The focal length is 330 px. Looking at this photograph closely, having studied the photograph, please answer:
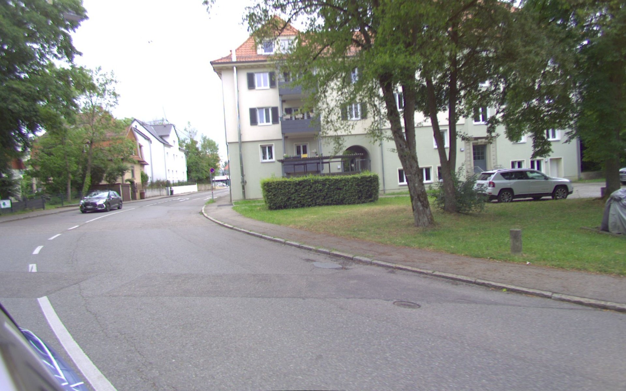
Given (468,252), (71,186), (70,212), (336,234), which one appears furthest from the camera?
(71,186)

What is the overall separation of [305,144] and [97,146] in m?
22.7

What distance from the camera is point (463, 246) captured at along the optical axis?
7.68 metres

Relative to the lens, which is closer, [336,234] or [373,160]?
[336,234]

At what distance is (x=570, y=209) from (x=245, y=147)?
21519 mm

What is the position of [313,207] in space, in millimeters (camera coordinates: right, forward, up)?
(278, 17936, -682)

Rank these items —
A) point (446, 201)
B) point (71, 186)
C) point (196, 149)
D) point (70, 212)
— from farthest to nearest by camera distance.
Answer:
1. point (196, 149)
2. point (71, 186)
3. point (70, 212)
4. point (446, 201)

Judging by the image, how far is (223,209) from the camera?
906 inches

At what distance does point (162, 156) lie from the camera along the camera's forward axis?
181ft

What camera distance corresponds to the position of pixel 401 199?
20310mm

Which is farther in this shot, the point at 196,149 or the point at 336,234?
the point at 196,149

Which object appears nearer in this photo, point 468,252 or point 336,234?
point 468,252

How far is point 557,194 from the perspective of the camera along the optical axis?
603 inches

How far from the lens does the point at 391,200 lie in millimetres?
19526

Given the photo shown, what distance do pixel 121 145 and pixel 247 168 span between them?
17.8m

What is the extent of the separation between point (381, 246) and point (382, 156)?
1801cm

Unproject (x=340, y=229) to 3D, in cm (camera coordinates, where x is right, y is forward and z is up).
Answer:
(111, 1114, -116)

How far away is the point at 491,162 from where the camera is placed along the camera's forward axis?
2599cm

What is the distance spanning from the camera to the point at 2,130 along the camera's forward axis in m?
18.1

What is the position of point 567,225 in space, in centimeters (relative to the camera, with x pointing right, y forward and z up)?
(753, 946, -88)

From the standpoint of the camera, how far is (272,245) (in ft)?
31.5

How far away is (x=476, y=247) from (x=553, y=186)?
36.1ft

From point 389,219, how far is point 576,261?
6.70 m
